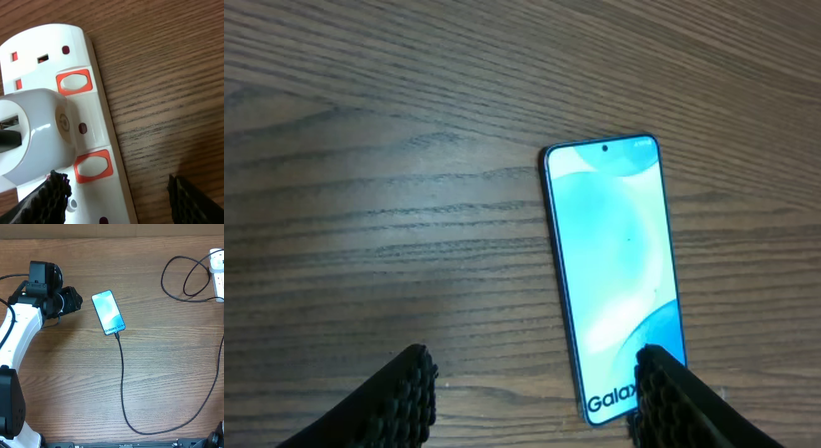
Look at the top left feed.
how far sideways is the strip @ (111, 205) from the tool tip
Measure in millimeters.
Answer: Left by 6 millimetres.
Gripper pointing at the red switch @ (91, 166) with under 9 millimetres of offset from its axis? Answer yes or no.
Answer: No.
Estimate how much forward motion is left before the fingertips come level with the red switch @ (91, 166). Measure in millimeters.
Answer: 22 millimetres.
How far should I advance the hand so its fingertips are level with the strip @ (111, 205) (millimeters)?
Answer: 10 millimetres.
Could you tell me the side and height adjustment to line the gripper up with the adapter @ (42, 134) (millimeters)?
Answer: Left by 37 millimetres, up by 23 millimetres.
From the tips of the fingers, how far forward along the approach axis is the adapter @ (42, 134) (millimeters)?
Answer: 8 millimetres.
Tell me whether the strip @ (111, 205) is above or below the gripper axis in the wrist view, and how far. Measure in millimeters.
Answer: Down by 25 millimetres.
